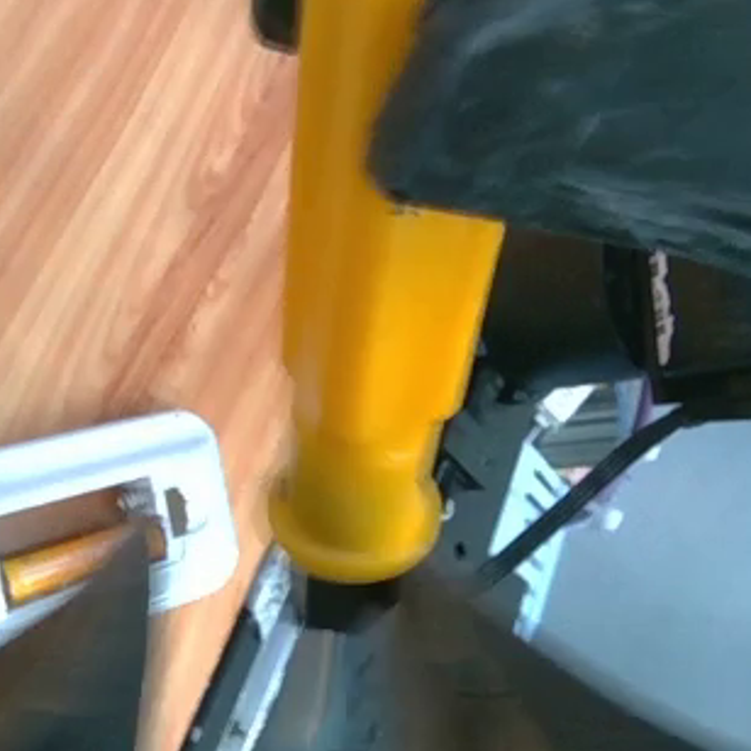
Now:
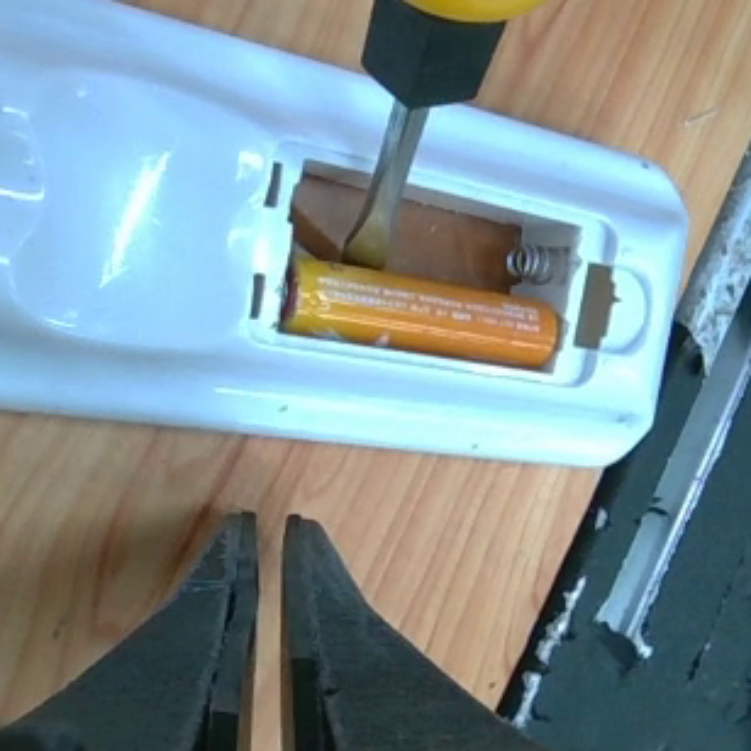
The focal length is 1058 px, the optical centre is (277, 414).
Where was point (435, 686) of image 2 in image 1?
on the gripper
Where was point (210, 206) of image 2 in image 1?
out of view
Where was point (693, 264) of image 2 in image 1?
[255, 570]
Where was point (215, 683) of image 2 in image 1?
on the gripper
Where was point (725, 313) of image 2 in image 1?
[276, 601]
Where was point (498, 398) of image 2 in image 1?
hidden
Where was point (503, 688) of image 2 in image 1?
out of view
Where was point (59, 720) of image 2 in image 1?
on the gripper
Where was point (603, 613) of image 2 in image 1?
out of view
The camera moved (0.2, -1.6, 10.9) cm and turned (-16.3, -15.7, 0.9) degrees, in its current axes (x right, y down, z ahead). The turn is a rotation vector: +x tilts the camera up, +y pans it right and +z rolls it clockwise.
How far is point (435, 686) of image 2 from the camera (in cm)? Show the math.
Same point in image 1: it moves with the camera, so can't triangulate
Depth ≈ 8.9 cm
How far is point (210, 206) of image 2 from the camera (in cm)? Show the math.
Same point in image 1: out of view, so can't triangulate
Depth ≈ 12.6 cm
